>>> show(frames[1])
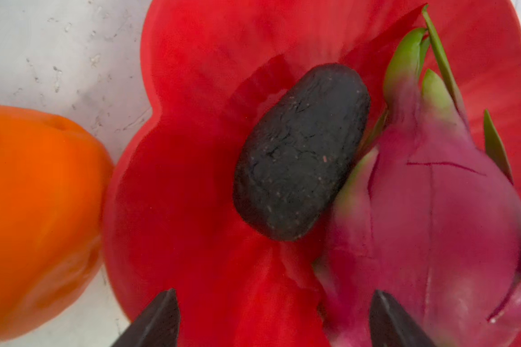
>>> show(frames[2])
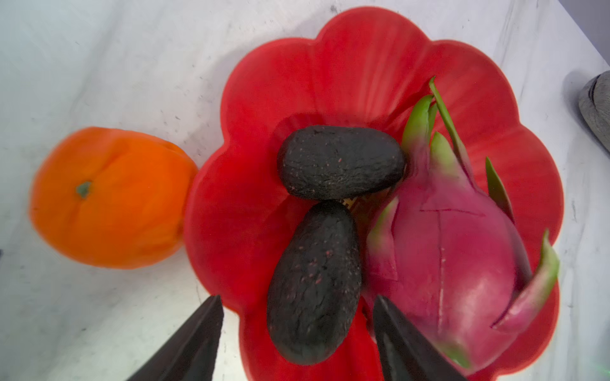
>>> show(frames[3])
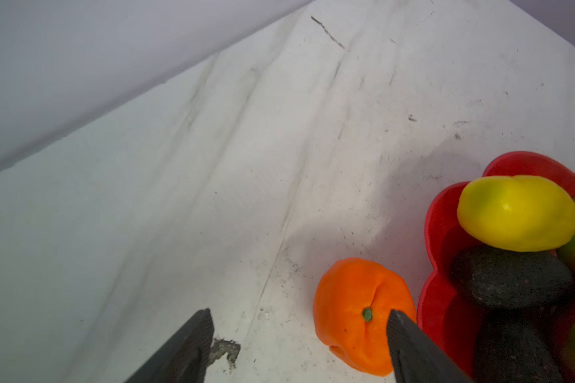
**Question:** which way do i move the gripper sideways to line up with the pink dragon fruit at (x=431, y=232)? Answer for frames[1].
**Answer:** right

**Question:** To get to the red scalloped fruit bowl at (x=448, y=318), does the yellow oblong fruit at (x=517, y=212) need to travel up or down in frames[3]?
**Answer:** down

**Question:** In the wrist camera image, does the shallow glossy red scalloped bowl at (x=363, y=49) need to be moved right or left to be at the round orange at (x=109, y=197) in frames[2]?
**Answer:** left

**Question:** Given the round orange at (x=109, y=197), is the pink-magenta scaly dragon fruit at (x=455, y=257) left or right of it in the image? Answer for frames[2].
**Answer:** right

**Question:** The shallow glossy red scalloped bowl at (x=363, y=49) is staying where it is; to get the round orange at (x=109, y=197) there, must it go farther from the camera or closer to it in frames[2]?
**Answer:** farther

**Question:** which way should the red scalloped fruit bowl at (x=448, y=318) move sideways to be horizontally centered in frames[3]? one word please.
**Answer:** left

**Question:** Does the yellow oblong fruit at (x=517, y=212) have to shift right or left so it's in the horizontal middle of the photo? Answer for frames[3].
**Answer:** left

